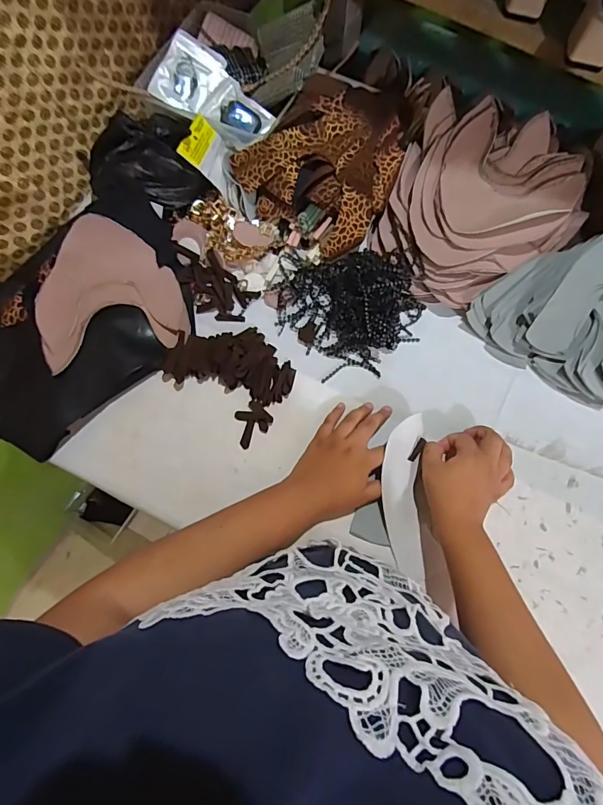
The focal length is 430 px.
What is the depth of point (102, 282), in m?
0.50
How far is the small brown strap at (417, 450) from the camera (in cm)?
47.2
